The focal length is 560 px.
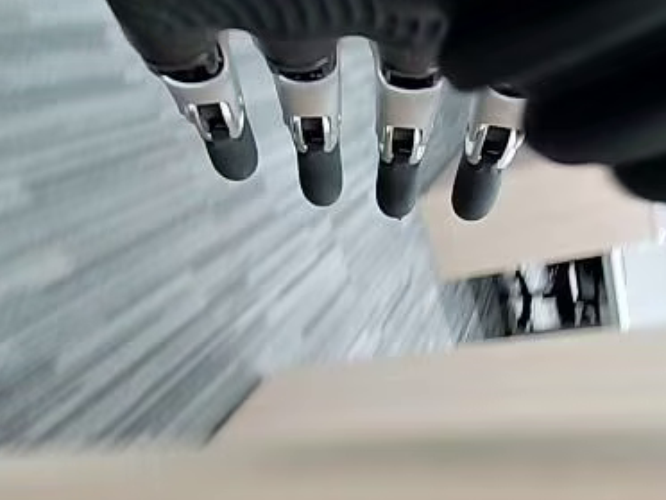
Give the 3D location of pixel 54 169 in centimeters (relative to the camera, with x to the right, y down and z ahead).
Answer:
(-39.9, -11.1, 86.1)

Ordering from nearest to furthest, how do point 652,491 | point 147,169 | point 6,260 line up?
point 652,491, point 6,260, point 147,169

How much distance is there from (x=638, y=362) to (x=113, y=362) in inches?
29.50

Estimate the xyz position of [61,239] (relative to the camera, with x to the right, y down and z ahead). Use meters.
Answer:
(-0.387, -0.012, 0.839)

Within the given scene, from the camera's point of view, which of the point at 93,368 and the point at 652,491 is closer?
the point at 652,491

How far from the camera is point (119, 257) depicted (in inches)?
36.05

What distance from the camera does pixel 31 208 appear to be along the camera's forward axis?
2.657 feet

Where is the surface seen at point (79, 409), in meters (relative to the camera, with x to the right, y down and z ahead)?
(-0.359, 0.227, 0.788)

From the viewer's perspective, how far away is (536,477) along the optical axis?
0.346 feet

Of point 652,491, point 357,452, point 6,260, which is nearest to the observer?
point 652,491

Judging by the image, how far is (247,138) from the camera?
160 mm

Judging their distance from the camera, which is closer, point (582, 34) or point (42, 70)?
point (582, 34)

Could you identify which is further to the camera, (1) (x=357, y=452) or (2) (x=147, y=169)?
(2) (x=147, y=169)

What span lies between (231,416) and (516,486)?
995mm

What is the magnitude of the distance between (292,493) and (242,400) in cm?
98.0

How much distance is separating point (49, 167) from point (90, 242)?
115 millimetres

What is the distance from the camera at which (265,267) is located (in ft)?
4.080

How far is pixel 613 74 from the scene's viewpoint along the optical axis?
0.070 meters

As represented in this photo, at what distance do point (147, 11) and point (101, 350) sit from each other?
0.846 meters

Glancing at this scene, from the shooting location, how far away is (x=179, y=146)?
1.094 metres

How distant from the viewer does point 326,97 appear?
15.6 centimetres

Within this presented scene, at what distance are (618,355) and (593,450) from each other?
28.48 inches

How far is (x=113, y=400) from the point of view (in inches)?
32.98
